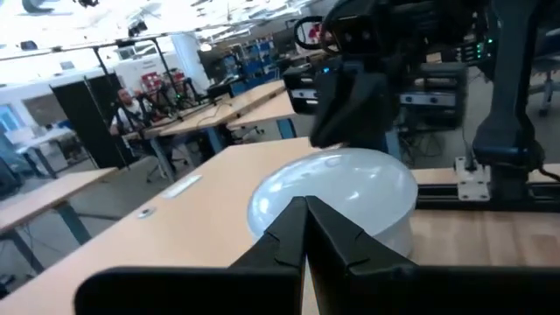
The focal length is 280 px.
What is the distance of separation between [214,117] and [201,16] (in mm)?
3319

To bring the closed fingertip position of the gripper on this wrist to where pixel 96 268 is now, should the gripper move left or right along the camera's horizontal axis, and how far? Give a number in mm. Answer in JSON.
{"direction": "left", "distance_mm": 537}

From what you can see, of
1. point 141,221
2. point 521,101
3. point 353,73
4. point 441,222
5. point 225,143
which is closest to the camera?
point 353,73

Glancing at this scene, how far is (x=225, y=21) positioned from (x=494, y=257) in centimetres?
543.5

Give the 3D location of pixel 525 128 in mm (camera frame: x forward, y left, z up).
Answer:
(451, -392, 51)

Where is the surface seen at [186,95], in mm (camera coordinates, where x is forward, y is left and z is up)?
(3721, 1249, 840)

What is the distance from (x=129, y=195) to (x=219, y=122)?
6.496ft

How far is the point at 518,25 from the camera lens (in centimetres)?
43.0

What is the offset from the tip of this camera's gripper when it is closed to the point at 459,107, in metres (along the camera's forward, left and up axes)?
(0.111, -0.130, 0.060)

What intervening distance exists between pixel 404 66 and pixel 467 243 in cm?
37.9

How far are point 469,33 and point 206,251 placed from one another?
2.208ft

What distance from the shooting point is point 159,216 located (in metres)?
0.993

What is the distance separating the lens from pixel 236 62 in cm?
399.1

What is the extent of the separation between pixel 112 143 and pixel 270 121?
8.040 feet

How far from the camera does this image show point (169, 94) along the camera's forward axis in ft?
11.897

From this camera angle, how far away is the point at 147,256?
2.521 feet

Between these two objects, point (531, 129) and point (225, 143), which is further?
point (225, 143)

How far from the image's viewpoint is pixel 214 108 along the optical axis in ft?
9.880

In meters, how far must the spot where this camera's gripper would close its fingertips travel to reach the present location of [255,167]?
1.047

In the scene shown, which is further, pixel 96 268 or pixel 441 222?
pixel 96 268

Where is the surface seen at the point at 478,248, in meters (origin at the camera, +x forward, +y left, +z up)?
(0.459, -0.322, -0.146)

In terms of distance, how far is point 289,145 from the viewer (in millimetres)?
1263

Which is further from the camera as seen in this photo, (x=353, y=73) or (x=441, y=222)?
(x=441, y=222)

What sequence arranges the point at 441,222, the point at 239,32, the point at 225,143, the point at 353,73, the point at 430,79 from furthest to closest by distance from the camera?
1. the point at 239,32
2. the point at 225,143
3. the point at 441,222
4. the point at 353,73
5. the point at 430,79

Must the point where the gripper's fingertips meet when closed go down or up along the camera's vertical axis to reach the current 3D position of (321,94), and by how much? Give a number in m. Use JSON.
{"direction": "up", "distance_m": 0.079}

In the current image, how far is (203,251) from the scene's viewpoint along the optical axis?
28.12 inches

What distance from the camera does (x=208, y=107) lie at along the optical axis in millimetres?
3232
